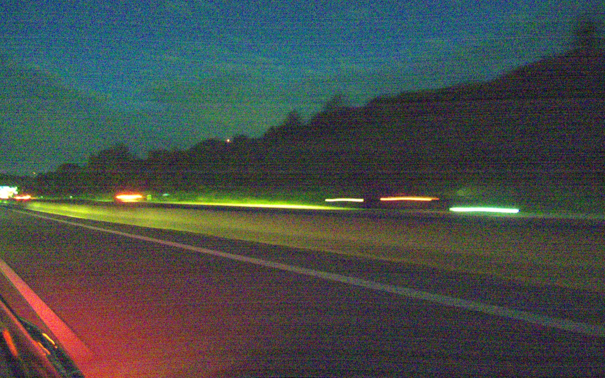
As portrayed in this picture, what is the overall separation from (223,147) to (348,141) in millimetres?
32960

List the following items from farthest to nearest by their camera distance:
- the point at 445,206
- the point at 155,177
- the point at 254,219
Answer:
the point at 155,177
the point at 445,206
the point at 254,219

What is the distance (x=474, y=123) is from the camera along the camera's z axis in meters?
33.3

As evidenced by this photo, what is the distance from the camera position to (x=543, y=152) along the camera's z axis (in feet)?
78.6

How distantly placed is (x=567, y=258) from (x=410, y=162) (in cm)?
2986

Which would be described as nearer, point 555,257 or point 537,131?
point 555,257

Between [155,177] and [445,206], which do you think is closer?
[445,206]

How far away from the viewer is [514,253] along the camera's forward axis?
201 inches

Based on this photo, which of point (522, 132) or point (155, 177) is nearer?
point (522, 132)

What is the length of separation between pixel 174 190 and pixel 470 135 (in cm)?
5079

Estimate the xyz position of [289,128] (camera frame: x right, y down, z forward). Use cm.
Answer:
(-138, -982, 5378)

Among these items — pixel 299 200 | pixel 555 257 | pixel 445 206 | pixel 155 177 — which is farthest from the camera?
pixel 155 177

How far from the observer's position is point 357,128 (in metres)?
46.5

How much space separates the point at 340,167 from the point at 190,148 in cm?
5137

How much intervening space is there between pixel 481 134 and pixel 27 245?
35912 millimetres

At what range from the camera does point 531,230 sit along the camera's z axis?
509 cm

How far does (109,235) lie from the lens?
11.3m

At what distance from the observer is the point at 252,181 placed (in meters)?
44.0

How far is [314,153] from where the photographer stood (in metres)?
46.4

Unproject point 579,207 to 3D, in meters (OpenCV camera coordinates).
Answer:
(17.72, 1.17, 19.79)

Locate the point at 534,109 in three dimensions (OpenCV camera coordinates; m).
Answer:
(23.96, -7.75, 31.84)

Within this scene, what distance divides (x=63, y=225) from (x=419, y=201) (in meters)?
18.3

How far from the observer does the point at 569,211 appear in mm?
17715
